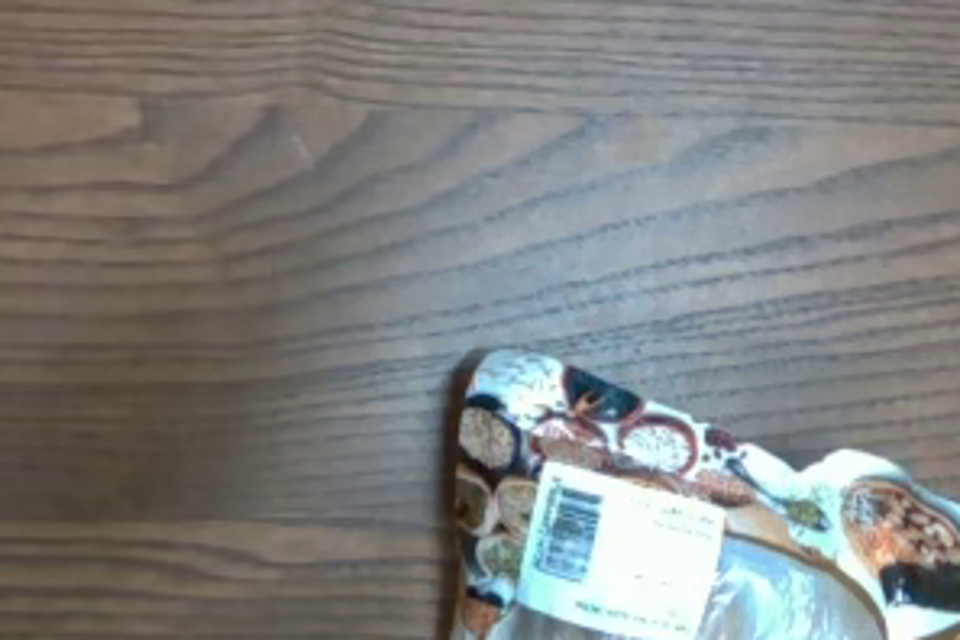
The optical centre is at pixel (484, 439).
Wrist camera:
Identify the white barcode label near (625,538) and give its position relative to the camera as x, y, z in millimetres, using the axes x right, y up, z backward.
(36, -25, -271)
